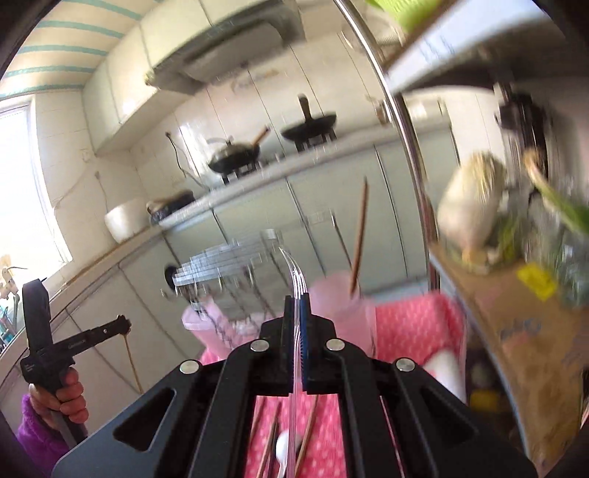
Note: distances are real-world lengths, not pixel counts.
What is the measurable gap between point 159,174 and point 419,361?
6.577 feet

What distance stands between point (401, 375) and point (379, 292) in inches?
45.02

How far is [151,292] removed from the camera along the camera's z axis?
0.95 meters

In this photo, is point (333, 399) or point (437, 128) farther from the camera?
point (437, 128)

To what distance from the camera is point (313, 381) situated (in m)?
0.07

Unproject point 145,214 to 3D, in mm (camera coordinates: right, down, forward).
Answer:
(-967, -182, 1223)

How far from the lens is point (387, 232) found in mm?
960

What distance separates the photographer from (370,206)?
924mm

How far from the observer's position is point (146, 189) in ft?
5.44

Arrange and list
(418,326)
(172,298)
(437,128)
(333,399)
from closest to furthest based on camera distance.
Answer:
1. (333,399)
2. (418,326)
3. (437,128)
4. (172,298)

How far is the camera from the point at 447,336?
0.866 feet

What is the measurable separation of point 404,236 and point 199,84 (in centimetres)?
165.4

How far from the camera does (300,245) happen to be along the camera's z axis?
1.05 meters

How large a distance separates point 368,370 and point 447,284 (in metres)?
0.42

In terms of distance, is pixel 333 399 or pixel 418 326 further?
pixel 418 326

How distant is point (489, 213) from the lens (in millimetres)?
274

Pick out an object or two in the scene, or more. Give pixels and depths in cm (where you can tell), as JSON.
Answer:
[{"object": "pink dotted cloth", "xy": [405, 323], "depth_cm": 32.9}, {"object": "clear plastic fork", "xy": [295, 273]}, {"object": "white spoon", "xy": [282, 448]}, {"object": "pink holder", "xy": [338, 298], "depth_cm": 22.4}]

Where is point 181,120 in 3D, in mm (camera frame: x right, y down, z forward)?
(-863, -926, 1382)
